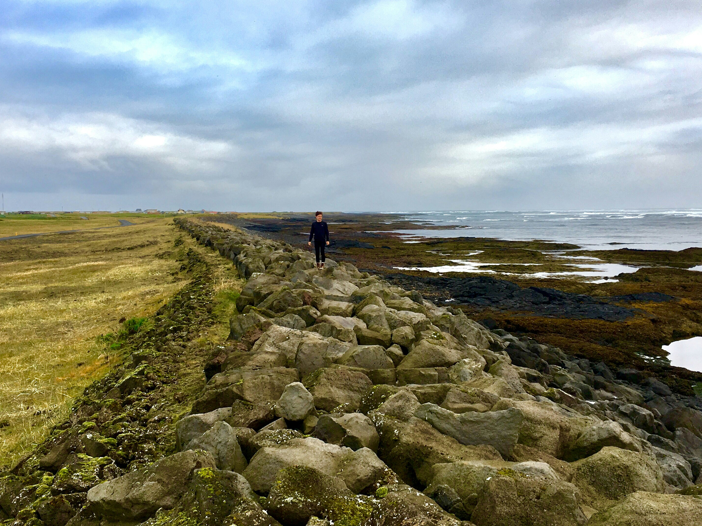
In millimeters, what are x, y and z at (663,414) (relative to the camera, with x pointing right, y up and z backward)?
(7964, -3900, -13971)

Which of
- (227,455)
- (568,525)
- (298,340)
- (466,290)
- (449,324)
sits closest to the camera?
(568,525)

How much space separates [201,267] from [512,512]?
2072 centimetres

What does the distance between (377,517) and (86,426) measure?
4.69 meters

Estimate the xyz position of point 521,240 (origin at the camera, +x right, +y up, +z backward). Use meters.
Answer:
(24.12, 3.23, -75.49)

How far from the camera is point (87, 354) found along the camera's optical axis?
13.0 meters

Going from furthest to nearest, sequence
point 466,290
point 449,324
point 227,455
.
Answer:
point 466,290, point 449,324, point 227,455

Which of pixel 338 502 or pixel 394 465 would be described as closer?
pixel 338 502

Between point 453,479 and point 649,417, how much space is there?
410 inches

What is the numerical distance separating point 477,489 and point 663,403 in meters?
13.4

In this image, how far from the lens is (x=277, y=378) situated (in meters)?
6.67

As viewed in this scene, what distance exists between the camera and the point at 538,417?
19.2 ft

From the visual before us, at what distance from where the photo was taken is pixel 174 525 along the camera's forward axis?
3.85 m

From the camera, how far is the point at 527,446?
553 centimetres

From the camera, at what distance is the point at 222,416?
5.81 metres

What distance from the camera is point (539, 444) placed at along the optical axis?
5.60 metres

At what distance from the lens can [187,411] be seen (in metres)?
6.95

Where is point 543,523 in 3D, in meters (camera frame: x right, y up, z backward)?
(1.33, -1.83, -3.76)

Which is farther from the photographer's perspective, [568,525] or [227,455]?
[227,455]

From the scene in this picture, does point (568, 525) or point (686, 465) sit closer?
point (568, 525)

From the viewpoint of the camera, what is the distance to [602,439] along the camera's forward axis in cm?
563

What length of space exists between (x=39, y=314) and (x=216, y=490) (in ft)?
56.6

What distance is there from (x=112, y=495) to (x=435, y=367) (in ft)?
15.6
